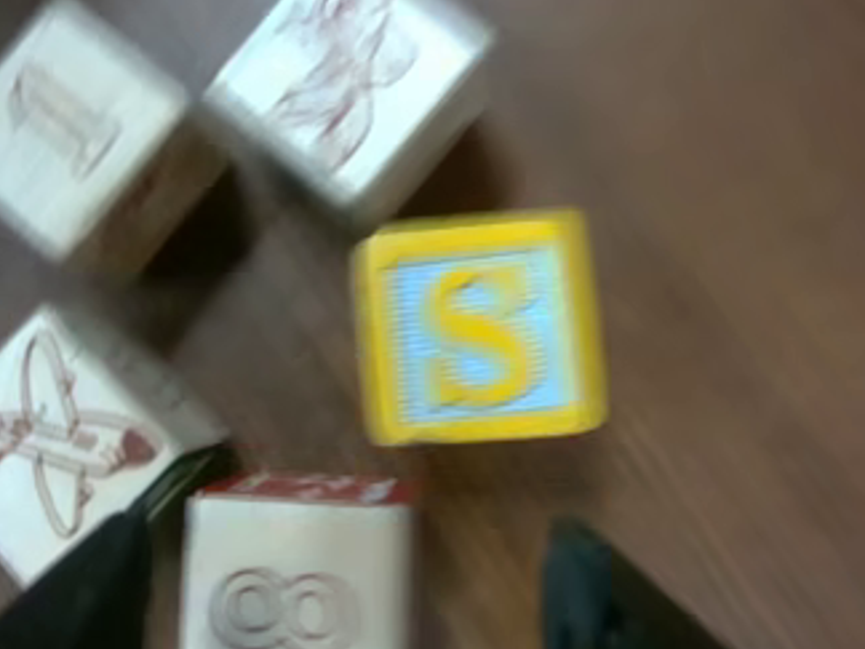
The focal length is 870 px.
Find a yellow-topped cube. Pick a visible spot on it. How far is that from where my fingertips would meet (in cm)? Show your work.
Where the fingertips would meet: at (345, 556), depth ≈ 9.5 cm
Yellow-topped cube: at (481, 364), depth ≈ 11.9 cm
Forward = object depth - fingertip depth = 11.9 - 9.5 = 2.4 cm
Right of the fingertips ≈ 1.9 cm
Down from the fingertips ≈ -1.7 cm
Distance = sqrt(forward^2 + right^2 + down^2) = sqrt(2.4^2 + 1.9^2 + (-1.7)^2) = 3.5 cm
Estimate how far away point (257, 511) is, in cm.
12.0
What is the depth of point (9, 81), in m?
0.133
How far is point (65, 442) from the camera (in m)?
0.124
